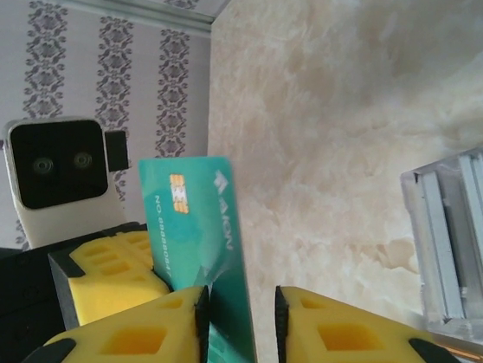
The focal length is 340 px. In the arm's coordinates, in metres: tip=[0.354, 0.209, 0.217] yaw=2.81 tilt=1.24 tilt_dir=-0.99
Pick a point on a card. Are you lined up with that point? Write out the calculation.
Card: pixel (193, 214)
Going straight down, the gripper lands at: (243, 303)
Gap right in the image ≈ -0.001 m
Gap up in the image ≈ 0.023 m
Image right, in the arm's axes = (cos(yaw), sin(yaw)) = (cos(2.81), sin(2.81)) = (-0.946, 0.326)
Image up, in the arm's axes = (-sin(yaw), cos(yaw)) = (-0.326, -0.946)
Move = gap right × image right + gap up × image up = -0.001 × (-0.946, 0.326) + 0.023 × (-0.326, -0.946) = (-0.007, -0.022) m
Goal = tip + move = (0.354, 0.209) + (-0.007, -0.022) = (0.347, 0.187) m
Length of the move = √((-0.007)² + (-0.022)²) = 0.023 m
Lined up (within 0.02 m)? 0.023 ≥ 0.02, so no
